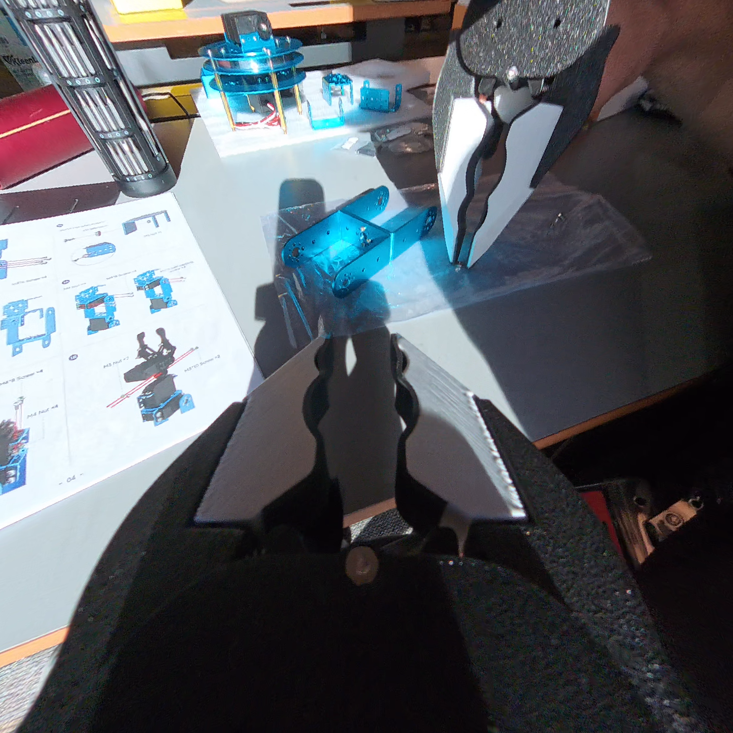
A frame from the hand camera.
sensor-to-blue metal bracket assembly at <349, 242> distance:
26.8 cm.
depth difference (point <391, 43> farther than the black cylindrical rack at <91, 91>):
82.3 cm.
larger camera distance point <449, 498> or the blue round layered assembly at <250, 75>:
The blue round layered assembly at <250, 75>.
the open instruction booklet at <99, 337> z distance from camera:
21.0 cm.
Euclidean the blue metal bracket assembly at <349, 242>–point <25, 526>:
26.4 cm.
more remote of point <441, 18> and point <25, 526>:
Point <441, 18>.
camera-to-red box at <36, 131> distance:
32.9 cm.
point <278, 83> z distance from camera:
36.7 cm.
